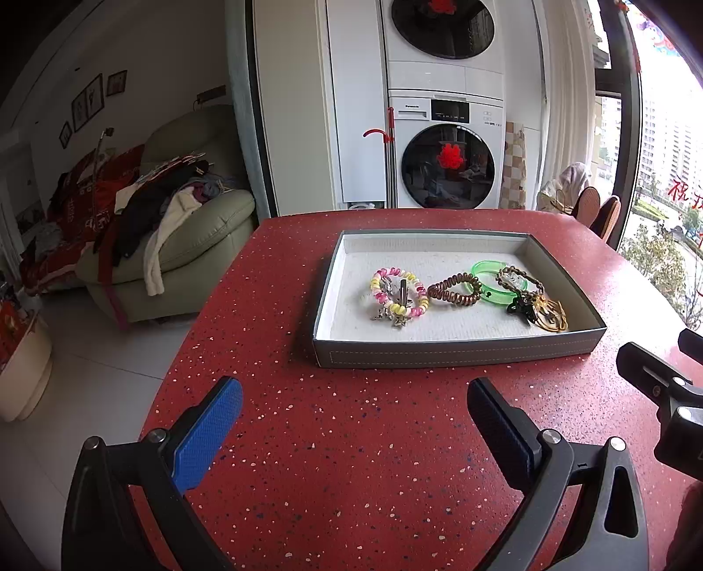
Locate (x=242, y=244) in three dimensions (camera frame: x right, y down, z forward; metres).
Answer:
(-0.450, -0.223, 1.012)

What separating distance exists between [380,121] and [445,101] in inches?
13.33

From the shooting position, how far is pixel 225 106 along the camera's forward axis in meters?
1.139

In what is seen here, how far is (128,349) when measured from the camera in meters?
1.006

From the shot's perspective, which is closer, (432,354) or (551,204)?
(432,354)

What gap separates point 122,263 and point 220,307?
938 mm

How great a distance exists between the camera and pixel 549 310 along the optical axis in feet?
0.815

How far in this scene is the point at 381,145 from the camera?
3.894 ft

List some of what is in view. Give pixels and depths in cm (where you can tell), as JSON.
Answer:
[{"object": "brown coil hair tie", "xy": [455, 289]}, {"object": "green bangle", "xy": [492, 275]}, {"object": "green sofa", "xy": [193, 246], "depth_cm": 82.6}, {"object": "red speckled bench", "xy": [352, 439], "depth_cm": 17.7}, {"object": "pink-and-yellow coil bracelet", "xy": [399, 293]}, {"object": "shallow grey tray", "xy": [457, 352], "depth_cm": 20.4}]

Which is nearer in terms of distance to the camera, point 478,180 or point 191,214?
point 191,214

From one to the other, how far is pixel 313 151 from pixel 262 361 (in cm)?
96.0

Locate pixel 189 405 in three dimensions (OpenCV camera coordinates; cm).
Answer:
(-15.3, 9.7, 20.4)

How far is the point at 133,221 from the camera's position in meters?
0.773

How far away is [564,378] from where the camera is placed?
0.189 metres

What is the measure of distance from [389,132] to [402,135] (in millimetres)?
174

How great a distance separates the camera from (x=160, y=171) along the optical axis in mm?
869

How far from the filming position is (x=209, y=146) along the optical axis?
1.139 meters

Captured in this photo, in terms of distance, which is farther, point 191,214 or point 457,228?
point 191,214
